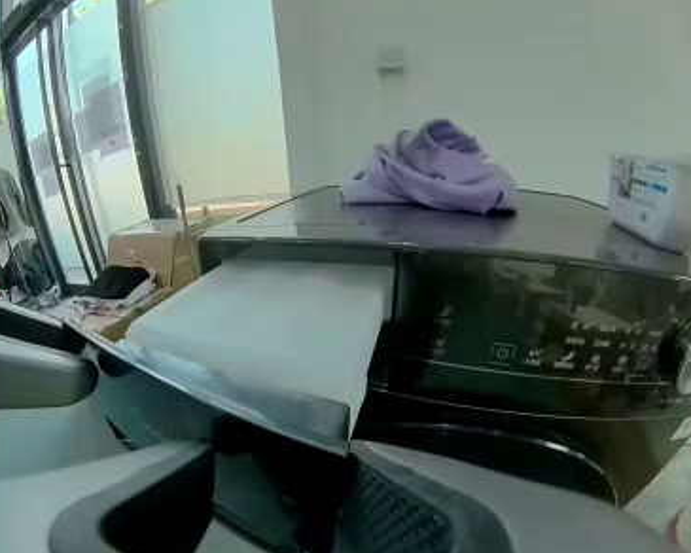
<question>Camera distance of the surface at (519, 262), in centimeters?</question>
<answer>Approx. 19.4 cm</answer>
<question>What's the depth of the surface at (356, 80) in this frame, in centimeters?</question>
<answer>Approx. 86.7 cm</answer>
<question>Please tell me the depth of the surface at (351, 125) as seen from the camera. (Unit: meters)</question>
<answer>Approx. 0.922 m</answer>
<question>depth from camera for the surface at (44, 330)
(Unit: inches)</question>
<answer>Approx. 5.1 in</answer>
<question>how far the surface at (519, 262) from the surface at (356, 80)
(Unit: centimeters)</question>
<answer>Approx. 92.6 cm</answer>
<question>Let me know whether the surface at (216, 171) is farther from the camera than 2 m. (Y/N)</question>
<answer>N</answer>
